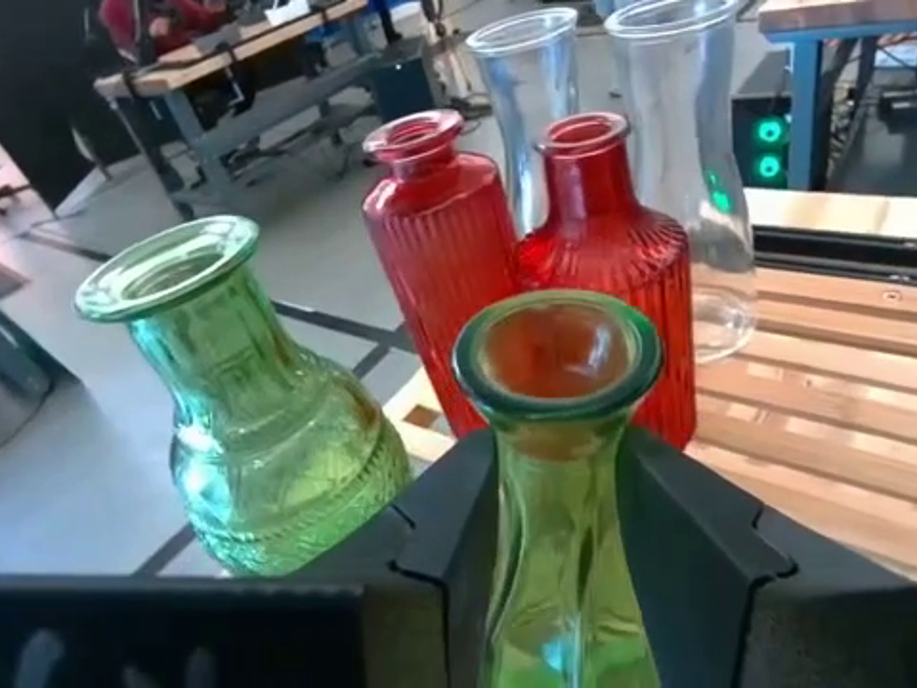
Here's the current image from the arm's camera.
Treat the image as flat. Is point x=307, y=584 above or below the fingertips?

Point x=307, y=584 appears below the fingertips in the image.

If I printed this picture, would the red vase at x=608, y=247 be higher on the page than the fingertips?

Yes.

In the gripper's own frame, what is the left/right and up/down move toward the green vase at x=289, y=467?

Aligning the claw with the green vase at x=289, y=467 in the gripper's own frame takes 71 millimetres to the left and 34 millimetres down.

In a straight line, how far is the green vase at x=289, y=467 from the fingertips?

The green vase at x=289, y=467 lies roughly 95 millimetres from the fingertips.

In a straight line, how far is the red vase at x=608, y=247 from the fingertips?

The red vase at x=608, y=247 lies roughly 102 millimetres from the fingertips.

